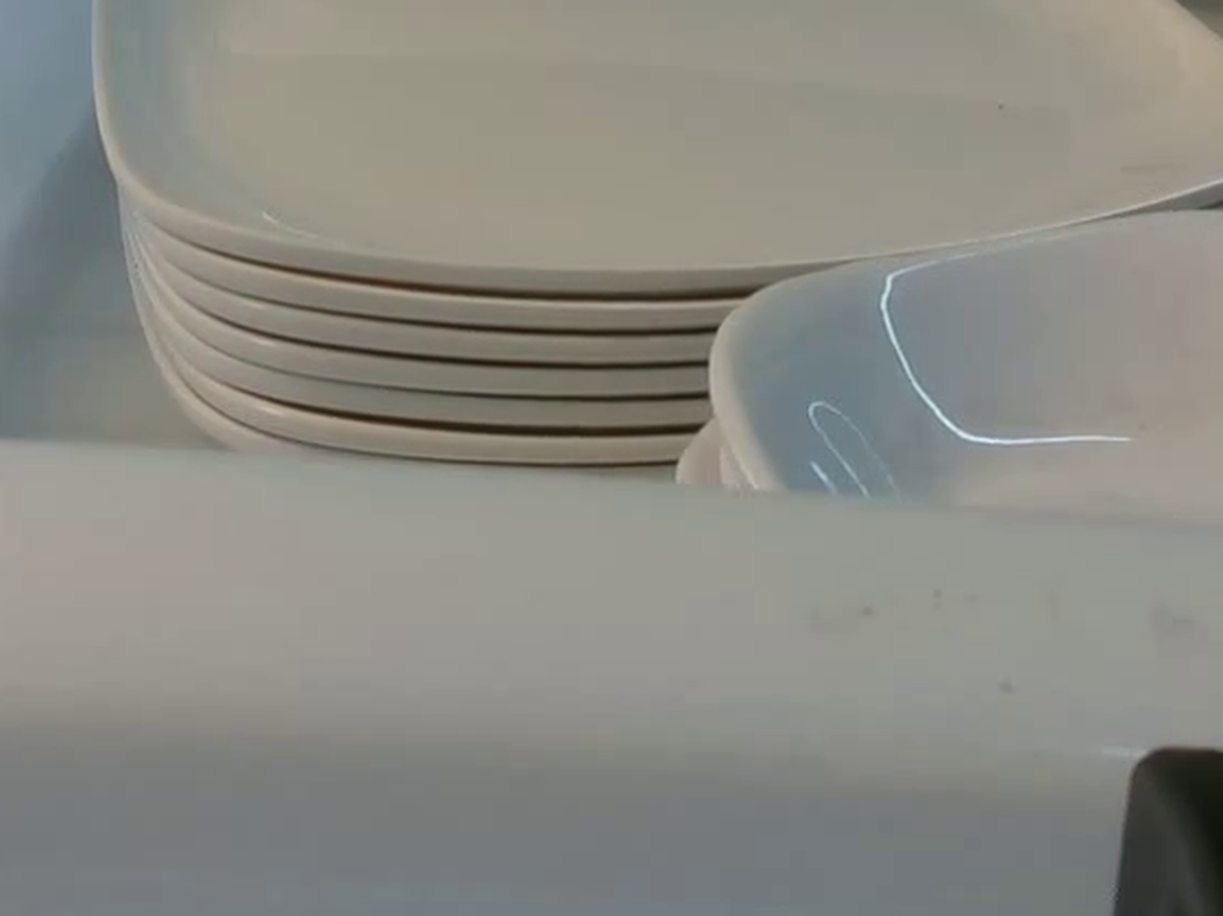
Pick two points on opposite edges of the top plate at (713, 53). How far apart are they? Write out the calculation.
Real size ~ 24.3 cm
Opposite edges: (99, 70), (1206, 30)
Size in pixels = sqrt((1206 - 99)**2 + (70 - 30)**2) = 1108 px
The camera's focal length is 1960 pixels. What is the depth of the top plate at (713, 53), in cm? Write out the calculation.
Depth = focal length * real size / size in pixels = 1960 * 24.3 / 1108 = 43.0 cm
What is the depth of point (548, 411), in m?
0.355
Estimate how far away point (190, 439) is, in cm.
42.1
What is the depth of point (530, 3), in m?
0.477
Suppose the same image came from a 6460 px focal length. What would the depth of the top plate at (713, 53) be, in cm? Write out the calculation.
Depth = focal length * real size / size in pixels = 6460 * 24.3 / 1108 = 141.7 cm
